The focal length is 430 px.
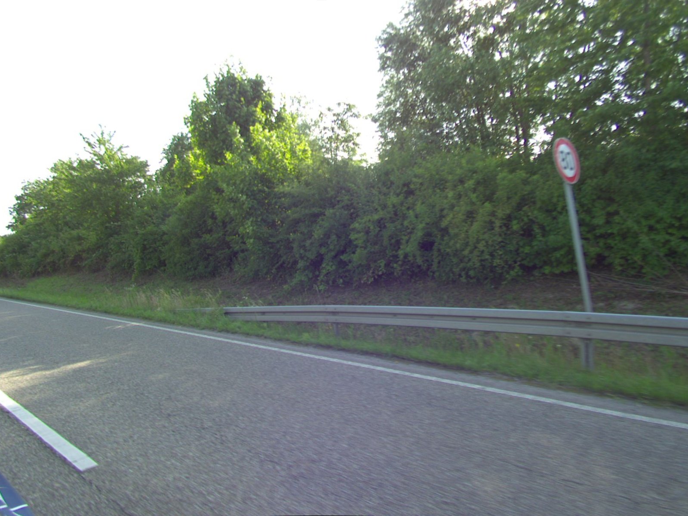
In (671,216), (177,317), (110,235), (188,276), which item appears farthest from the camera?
(110,235)

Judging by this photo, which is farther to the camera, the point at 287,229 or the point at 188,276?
the point at 188,276

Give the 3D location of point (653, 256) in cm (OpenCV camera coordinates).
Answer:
(575, -2, 826)

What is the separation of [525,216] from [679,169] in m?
2.74

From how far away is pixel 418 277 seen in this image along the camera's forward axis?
38.3 ft

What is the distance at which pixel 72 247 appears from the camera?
89.6 ft

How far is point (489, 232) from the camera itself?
9.40m

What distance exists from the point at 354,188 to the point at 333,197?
56.4 inches

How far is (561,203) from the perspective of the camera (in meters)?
9.09

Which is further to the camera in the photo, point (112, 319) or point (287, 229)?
point (287, 229)

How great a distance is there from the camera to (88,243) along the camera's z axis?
2439cm

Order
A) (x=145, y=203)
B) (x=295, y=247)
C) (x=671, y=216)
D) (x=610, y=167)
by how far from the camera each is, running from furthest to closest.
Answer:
(x=145, y=203) > (x=295, y=247) > (x=610, y=167) > (x=671, y=216)

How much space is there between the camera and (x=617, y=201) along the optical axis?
29.4ft

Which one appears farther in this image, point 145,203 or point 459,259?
point 145,203

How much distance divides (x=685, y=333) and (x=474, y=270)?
19.6 feet

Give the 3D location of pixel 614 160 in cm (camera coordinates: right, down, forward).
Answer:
(554, -195, 907)

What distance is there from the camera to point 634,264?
8824mm

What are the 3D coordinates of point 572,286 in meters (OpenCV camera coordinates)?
(4.76, 0.58, 9.19)

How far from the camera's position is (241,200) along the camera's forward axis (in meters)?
14.5

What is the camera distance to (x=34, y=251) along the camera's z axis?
30.1 m

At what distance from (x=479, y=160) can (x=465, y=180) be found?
0.66 metres

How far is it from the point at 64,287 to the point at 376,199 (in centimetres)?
2054

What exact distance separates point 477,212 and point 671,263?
372cm
